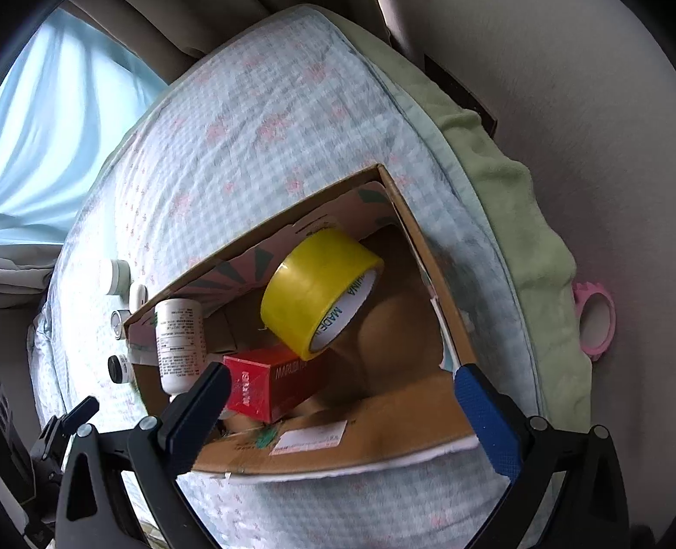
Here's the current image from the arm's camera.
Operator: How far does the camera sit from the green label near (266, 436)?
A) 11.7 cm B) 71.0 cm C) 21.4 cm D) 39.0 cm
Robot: C)
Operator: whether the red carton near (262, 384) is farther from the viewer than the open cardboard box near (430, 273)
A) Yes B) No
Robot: A)
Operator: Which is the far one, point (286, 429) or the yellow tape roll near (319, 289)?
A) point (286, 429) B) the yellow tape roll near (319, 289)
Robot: A)
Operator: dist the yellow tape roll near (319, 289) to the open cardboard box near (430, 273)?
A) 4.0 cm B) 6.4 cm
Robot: B)
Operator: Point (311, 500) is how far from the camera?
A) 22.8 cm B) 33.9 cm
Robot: A)
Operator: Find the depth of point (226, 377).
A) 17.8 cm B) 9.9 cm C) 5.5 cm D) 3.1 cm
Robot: B)
